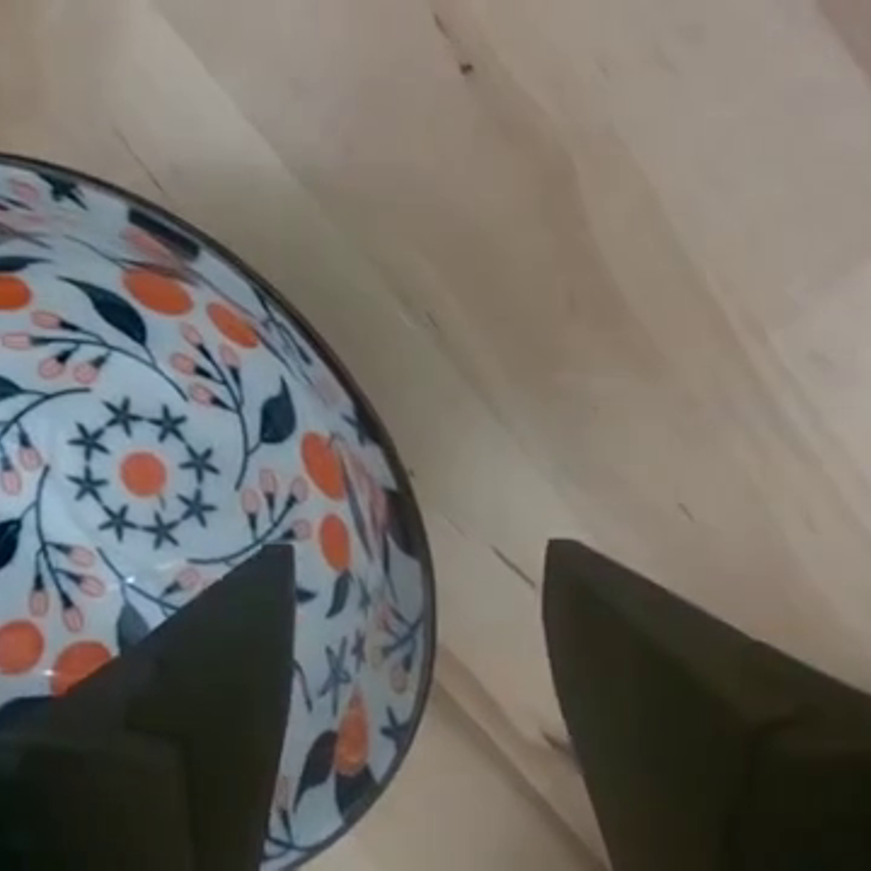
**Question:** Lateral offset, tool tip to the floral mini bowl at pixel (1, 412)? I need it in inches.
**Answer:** left: 3.1 inches

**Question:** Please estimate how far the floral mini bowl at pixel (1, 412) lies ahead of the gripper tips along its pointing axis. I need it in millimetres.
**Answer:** around 48 millimetres

